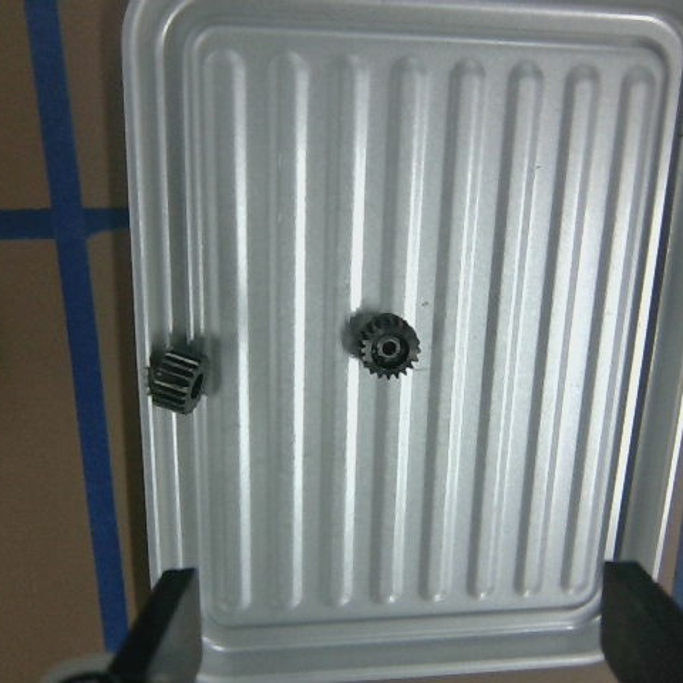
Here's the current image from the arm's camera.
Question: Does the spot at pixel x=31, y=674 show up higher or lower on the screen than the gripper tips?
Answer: Lower

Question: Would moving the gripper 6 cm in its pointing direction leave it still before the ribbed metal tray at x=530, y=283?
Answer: Yes

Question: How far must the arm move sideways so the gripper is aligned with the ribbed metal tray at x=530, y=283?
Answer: 5.5 cm to the right

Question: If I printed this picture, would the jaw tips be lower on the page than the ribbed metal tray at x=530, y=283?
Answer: Yes

